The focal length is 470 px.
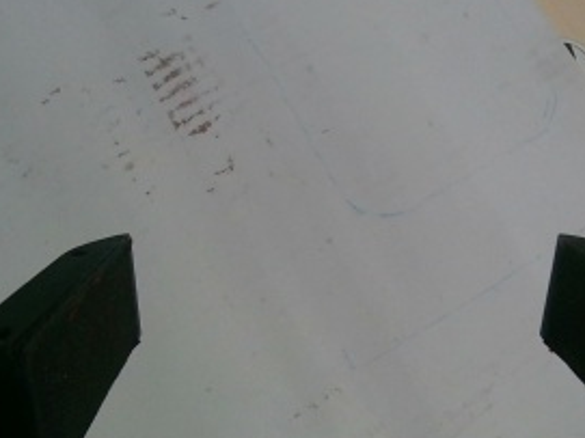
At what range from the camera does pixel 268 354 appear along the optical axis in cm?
29.7

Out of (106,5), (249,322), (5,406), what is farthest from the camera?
(106,5)

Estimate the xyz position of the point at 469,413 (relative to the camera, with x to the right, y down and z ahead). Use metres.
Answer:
(0.113, 0.124, 0.294)

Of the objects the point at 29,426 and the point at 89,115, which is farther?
the point at 89,115

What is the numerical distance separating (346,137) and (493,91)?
0.373ft

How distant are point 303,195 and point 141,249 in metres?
0.11

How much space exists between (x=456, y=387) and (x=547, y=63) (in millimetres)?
242

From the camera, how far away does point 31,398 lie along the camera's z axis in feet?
0.20

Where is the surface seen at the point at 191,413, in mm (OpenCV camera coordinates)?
(-63, 121, 288)

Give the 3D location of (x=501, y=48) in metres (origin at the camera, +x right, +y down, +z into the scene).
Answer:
(0.154, -0.126, 0.346)

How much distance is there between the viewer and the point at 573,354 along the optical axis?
0.295 feet

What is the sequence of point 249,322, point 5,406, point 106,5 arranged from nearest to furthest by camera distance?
point 5,406 < point 249,322 < point 106,5

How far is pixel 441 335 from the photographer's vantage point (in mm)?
303

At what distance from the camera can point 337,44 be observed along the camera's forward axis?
340mm

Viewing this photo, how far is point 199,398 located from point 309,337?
78 mm

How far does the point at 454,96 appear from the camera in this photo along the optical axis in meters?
0.34

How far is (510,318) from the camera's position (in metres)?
0.31

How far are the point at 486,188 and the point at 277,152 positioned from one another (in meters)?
0.15

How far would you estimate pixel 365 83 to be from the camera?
1.101 feet

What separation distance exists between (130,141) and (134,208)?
0.05 meters

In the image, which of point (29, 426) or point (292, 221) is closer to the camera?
point (29, 426)

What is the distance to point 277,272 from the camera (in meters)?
0.31
